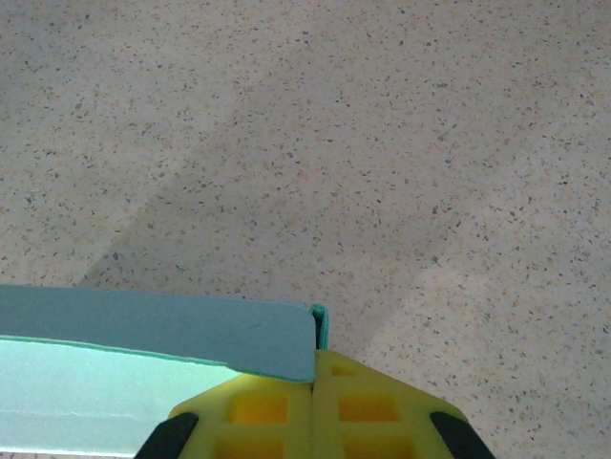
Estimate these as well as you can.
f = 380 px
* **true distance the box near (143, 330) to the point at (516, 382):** 194mm
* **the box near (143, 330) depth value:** 90mm
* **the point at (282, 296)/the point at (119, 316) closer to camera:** the point at (119, 316)
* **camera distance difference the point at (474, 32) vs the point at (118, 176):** 39mm
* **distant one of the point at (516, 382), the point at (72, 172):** the point at (72, 172)
